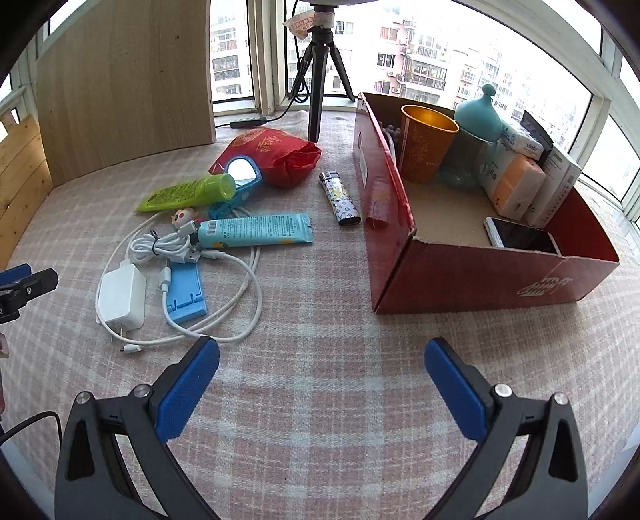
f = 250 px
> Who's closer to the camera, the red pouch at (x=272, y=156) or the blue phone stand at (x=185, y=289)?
Closer: the blue phone stand
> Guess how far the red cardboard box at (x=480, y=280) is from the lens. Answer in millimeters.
Estimated at 136 millimeters.
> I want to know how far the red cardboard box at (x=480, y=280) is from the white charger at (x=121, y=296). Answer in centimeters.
My estimate is 27.3 centimeters.
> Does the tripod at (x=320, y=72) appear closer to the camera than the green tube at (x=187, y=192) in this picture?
no
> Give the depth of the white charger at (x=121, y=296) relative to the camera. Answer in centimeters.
It's roughly 15.7 centimeters from the lens.
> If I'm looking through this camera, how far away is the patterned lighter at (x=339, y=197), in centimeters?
Around 24.3 centimeters.
